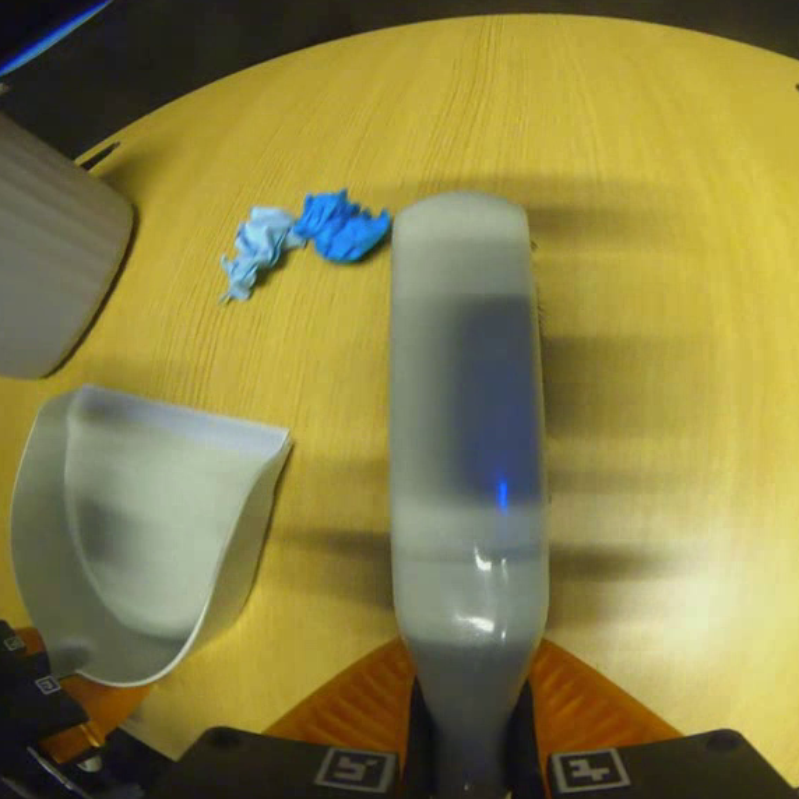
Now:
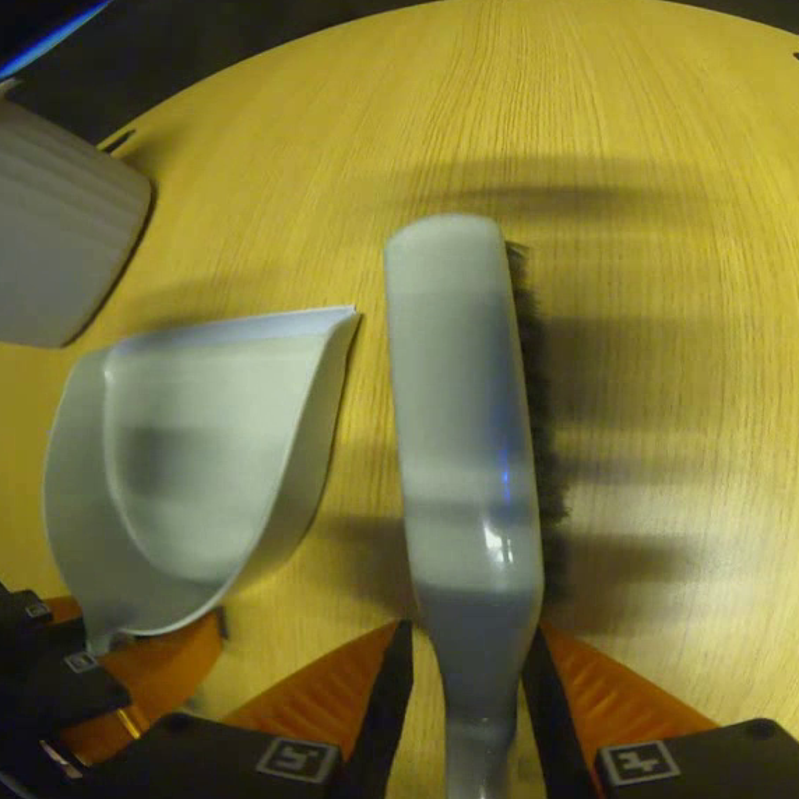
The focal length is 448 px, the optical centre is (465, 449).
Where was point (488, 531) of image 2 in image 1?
moved
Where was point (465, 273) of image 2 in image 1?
moved
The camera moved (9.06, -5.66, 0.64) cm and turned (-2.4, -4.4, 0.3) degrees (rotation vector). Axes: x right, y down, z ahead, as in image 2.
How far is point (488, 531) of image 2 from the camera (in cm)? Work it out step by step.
Match in image 1: it moved, so can't triangulate
Depth ≈ 11.1 cm
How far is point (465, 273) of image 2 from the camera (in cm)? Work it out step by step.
Match in image 1: it moved, so can't triangulate
Depth ≈ 11.3 cm
